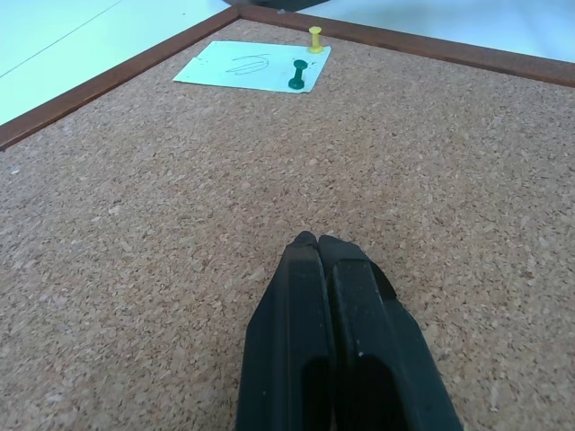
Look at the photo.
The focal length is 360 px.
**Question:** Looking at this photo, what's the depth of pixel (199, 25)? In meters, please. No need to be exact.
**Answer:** Depth: 0.23 m.

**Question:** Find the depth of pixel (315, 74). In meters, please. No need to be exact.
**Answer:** The camera is 0.18 m from pixel (315, 74).

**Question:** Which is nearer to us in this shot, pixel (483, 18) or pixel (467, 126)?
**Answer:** Pixel (467, 126) is closer.

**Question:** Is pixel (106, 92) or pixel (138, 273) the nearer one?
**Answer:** Pixel (138, 273) is closest.

